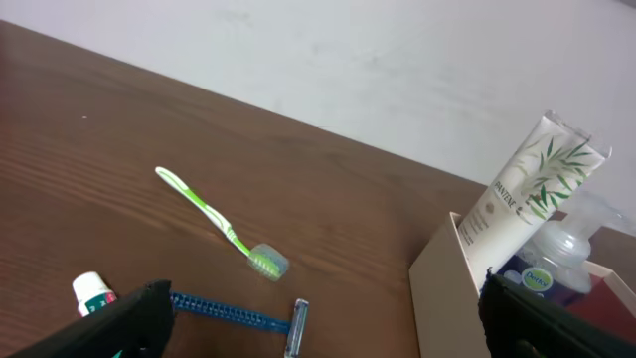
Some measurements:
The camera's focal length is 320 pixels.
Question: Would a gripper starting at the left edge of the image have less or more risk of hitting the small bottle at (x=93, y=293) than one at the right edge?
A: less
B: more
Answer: B: more

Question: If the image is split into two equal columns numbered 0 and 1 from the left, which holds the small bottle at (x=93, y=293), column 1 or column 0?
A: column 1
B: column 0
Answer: B: column 0

